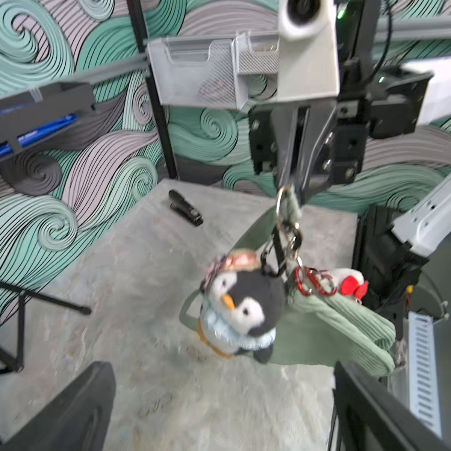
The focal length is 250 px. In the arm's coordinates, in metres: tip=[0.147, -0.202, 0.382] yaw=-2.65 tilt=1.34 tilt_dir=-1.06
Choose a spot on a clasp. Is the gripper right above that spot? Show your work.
Clasp: at (289, 237)
Spot straight below the gripper: below the picture
Gap right in the picture ~ 0.046 m
Gap up in the picture ~ 0.094 m
Picture right, in the arm's axes = (cos(yaw), sin(yaw)) = (cos(-2.65), sin(-2.65)) = (-0.882, -0.472)
Picture up, in the arm's axes = (-sin(yaw), cos(yaw)) = (0.472, -0.882)
Move = gap right * picture right + gap up * picture up = 0.046 * (-0.882, -0.472) + 0.094 * (0.472, -0.882) = (0.004, -0.105) m
Goal = tip + move = (0.147, -0.202) + (0.004, -0.105) = (0.151, -0.307) m
Length of the move = sqrt(0.004**2 + (-0.105)**2) = 0.105 m
Lined up (within 0.02 m)? 0.105 >= 0.02, so no
